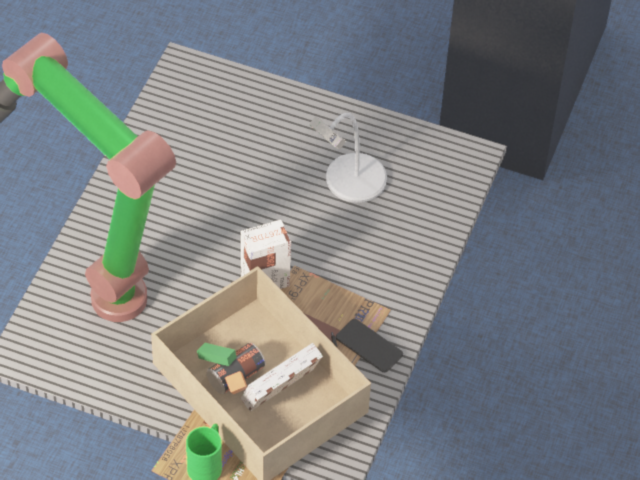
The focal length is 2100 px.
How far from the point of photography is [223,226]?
4.988 meters

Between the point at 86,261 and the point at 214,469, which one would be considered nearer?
the point at 214,469

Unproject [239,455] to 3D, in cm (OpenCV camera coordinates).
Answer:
(-17.6, 47.1, 459.4)

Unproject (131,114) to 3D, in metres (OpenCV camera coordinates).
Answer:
(-0.465, -0.310, 5.186)

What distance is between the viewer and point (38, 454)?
5.553 meters

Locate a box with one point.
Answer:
(267, 252)

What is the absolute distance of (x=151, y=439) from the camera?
5591mm

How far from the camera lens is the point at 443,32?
6493 mm

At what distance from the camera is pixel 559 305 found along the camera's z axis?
231.89 inches

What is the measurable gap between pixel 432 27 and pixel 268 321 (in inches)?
76.33

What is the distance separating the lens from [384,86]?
20.848ft

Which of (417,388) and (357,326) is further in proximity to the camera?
(417,388)

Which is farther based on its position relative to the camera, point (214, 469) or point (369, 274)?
point (369, 274)

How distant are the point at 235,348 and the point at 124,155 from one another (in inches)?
26.31

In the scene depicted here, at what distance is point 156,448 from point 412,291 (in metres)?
1.037

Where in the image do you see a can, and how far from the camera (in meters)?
(242,364), 4.676 meters

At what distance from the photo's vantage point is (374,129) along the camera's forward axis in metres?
5.180

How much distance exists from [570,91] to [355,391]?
1828mm

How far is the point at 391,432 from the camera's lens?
5.626 meters
